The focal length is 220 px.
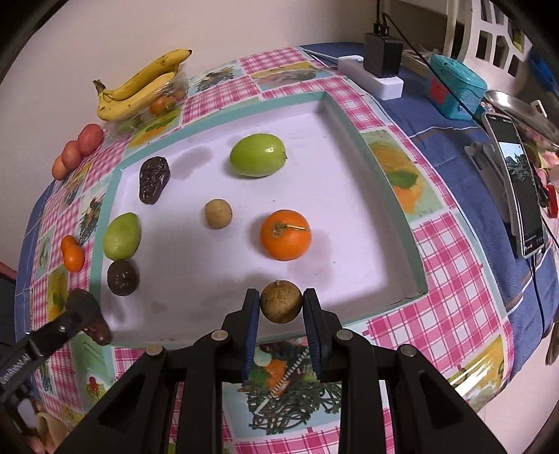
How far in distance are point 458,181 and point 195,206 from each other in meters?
0.273

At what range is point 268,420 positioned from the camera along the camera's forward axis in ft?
0.377

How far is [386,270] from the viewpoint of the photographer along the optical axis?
0.145 m

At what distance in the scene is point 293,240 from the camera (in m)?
0.137

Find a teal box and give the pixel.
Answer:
(454, 83)

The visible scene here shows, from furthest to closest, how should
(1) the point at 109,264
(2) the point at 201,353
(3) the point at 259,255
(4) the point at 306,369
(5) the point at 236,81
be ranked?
(5) the point at 236,81
(1) the point at 109,264
(3) the point at 259,255
(4) the point at 306,369
(2) the point at 201,353

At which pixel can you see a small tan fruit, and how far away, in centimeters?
(218, 214), 16.5 centimeters

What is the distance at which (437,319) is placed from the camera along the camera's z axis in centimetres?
12.2

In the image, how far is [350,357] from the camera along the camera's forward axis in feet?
0.210

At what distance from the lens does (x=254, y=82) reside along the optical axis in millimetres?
275

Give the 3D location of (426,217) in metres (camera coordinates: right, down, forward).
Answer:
(0.130, -0.020, 0.156)

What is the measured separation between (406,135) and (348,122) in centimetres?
8.3

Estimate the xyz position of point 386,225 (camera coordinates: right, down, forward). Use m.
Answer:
(0.085, -0.012, 0.153)

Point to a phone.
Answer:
(520, 184)

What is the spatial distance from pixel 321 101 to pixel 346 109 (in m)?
0.036

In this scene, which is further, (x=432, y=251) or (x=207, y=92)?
(x=207, y=92)

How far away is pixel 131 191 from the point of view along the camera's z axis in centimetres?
23.0

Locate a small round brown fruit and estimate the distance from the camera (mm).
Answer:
[281,302], 111 mm

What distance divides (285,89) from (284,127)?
0.282 feet

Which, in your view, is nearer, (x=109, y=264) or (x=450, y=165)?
(x=450, y=165)

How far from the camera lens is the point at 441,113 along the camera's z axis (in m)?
0.198
